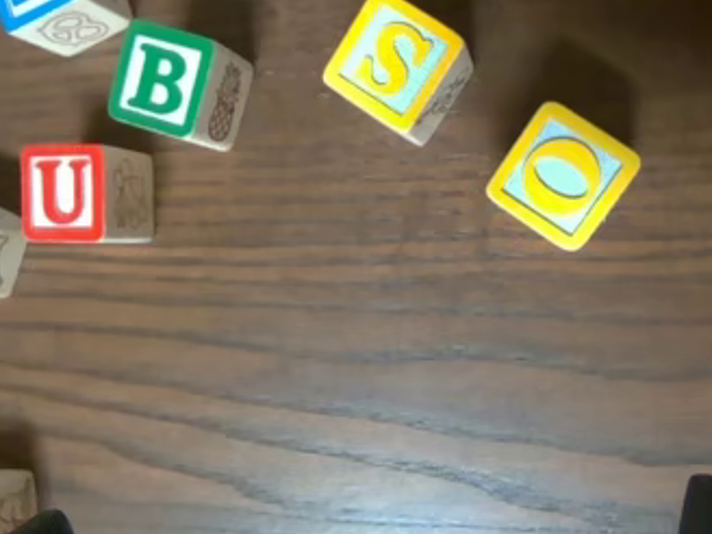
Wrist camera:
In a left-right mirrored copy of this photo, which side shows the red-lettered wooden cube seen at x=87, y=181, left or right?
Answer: Right.
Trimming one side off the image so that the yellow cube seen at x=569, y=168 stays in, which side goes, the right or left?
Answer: Left.
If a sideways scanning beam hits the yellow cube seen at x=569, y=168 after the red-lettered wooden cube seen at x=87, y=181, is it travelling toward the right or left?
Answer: Right.
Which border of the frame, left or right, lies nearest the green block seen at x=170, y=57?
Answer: Left.
